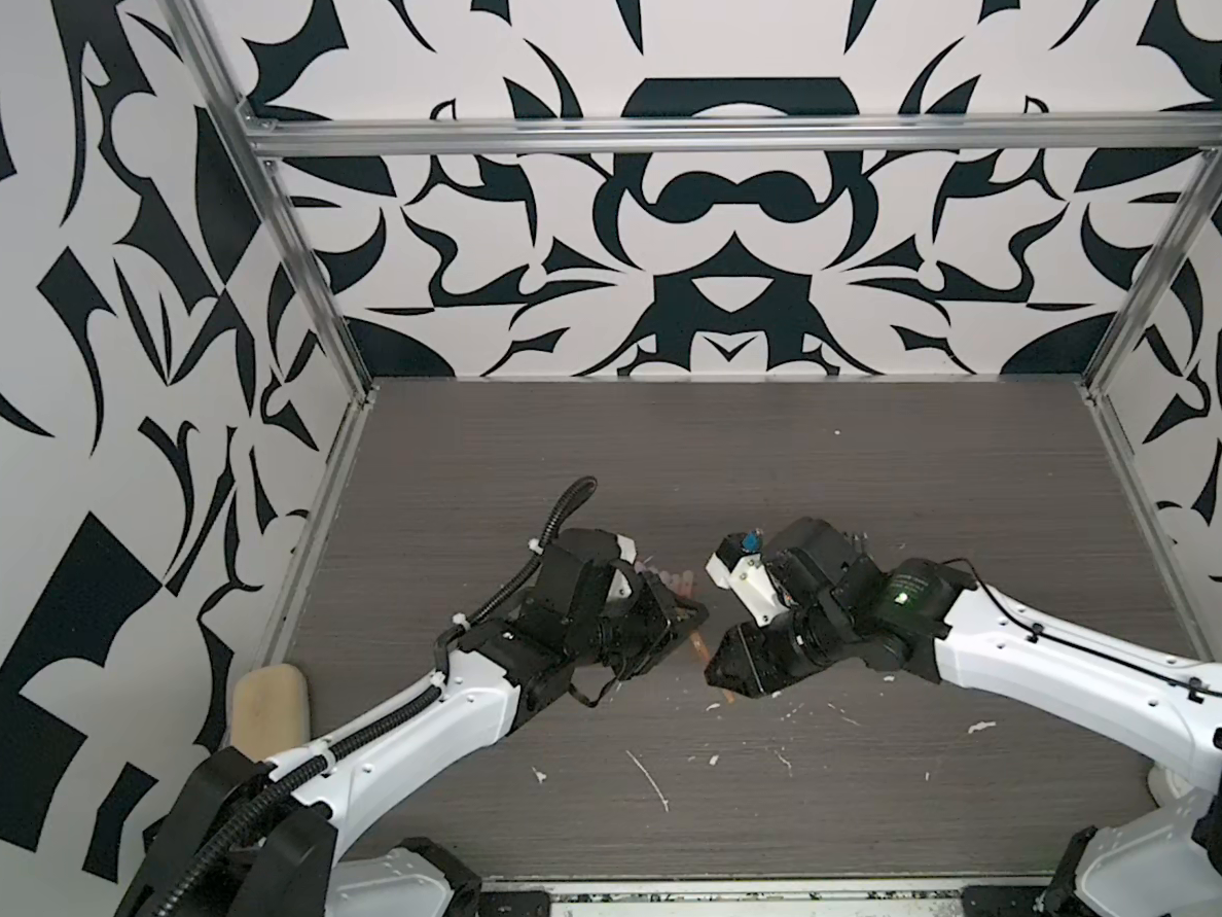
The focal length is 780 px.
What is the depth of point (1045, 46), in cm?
89.1
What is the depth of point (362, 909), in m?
0.542
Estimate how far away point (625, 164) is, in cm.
100.1
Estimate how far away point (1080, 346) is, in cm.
122.8
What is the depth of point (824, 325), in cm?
121.5
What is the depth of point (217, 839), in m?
0.471
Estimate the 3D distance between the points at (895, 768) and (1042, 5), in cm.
85.4
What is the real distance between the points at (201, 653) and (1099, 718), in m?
0.927
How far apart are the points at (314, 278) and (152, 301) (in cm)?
30.6
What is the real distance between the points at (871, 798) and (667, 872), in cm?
23.1
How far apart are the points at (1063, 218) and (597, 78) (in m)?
0.646
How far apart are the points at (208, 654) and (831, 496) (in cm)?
80.1
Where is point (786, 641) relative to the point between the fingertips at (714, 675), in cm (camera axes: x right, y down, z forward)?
6.0, -5.7, -10.1
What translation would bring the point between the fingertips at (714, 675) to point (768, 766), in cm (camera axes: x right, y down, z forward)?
6.2, 12.4, 8.7
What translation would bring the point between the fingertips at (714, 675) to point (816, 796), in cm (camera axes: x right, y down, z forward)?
11.1, 14.8, 6.6
